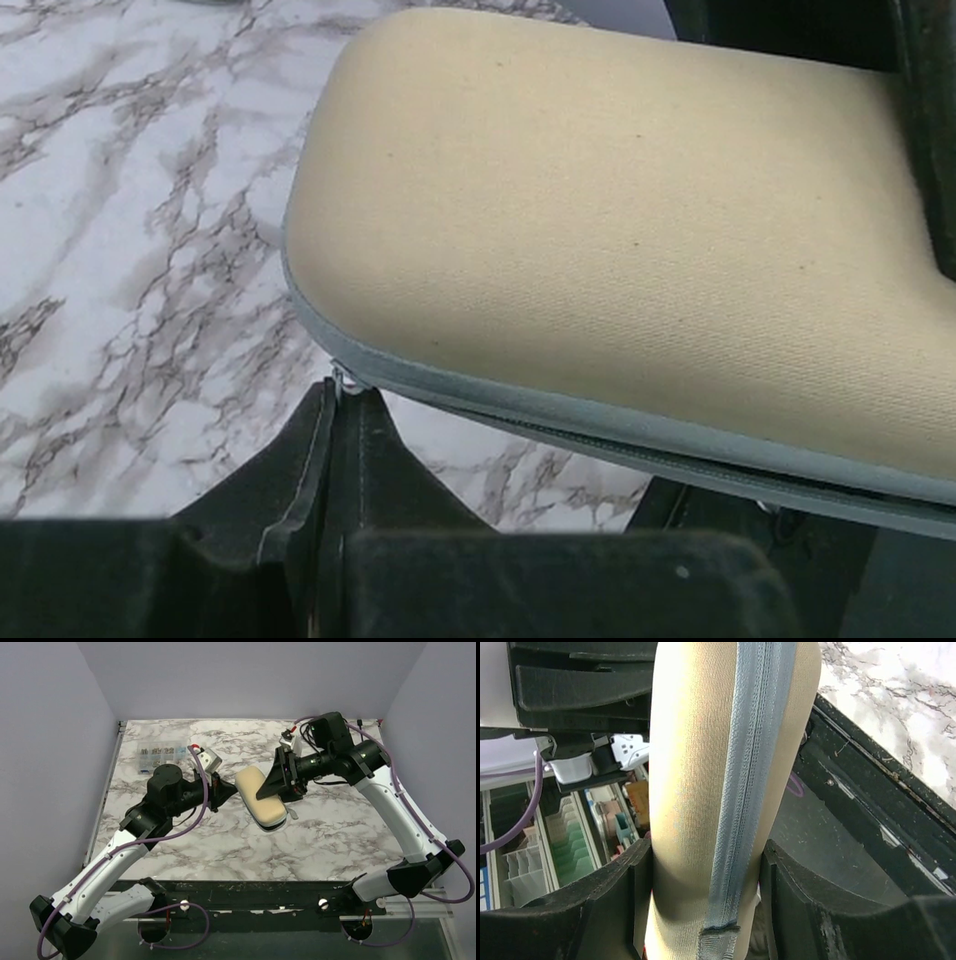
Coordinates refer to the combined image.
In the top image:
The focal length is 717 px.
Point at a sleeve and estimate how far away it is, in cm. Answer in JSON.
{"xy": [609, 214], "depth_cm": 10.5}
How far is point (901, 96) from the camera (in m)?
0.111
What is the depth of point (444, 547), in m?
0.033
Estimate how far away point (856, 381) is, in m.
0.099
